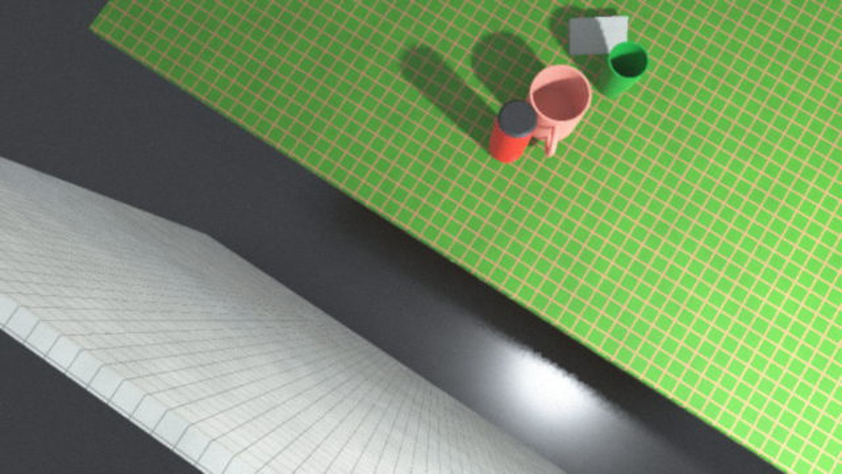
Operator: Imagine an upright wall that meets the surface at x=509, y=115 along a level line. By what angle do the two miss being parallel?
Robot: Around 89 degrees
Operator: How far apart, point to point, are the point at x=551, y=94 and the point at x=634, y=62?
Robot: Around 5.0 in
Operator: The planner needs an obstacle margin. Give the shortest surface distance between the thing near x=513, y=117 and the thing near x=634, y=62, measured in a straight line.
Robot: Around 5.3 in
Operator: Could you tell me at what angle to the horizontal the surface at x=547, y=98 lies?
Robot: Around 1 degree
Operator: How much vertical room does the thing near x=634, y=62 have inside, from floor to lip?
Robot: Around 3.4 in
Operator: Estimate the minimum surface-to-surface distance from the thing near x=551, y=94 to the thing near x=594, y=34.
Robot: Around 2.4 in
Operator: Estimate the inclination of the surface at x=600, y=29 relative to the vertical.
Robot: Around 64 degrees
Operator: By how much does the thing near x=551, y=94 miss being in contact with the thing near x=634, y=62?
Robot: Around 1.4 in
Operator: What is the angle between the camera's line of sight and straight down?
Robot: Around 8 degrees
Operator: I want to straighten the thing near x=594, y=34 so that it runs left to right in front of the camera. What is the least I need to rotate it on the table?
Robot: Around 2 degrees
